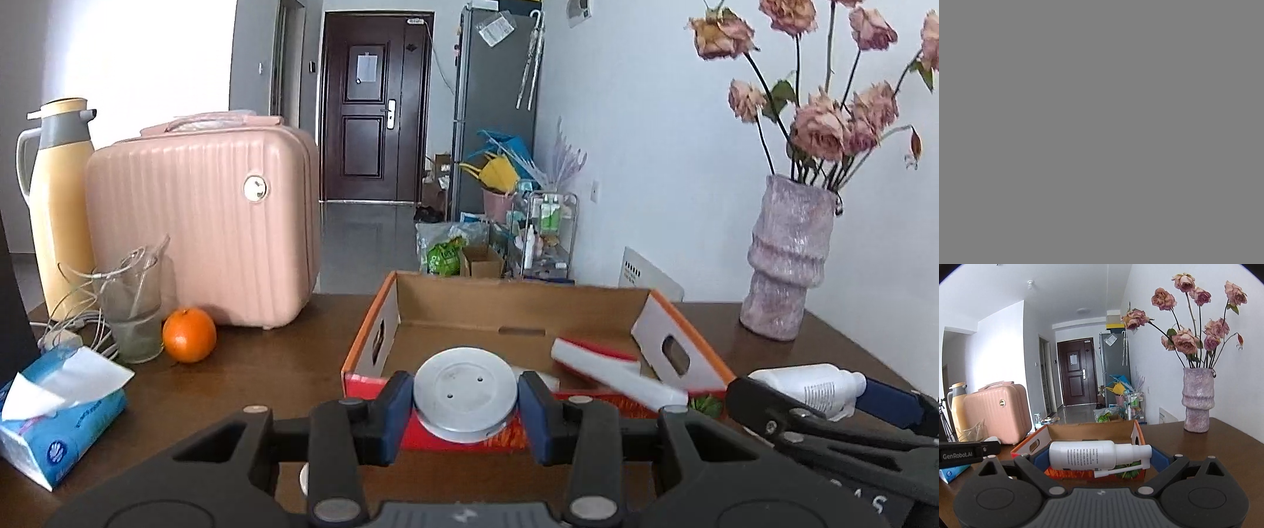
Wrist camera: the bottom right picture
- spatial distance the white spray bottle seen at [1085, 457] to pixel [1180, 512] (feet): 0.3
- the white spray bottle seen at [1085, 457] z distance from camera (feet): 0.4
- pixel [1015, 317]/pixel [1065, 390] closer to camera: pixel [1015, 317]
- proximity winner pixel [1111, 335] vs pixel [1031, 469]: pixel [1031, 469]
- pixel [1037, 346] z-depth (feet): 9.9
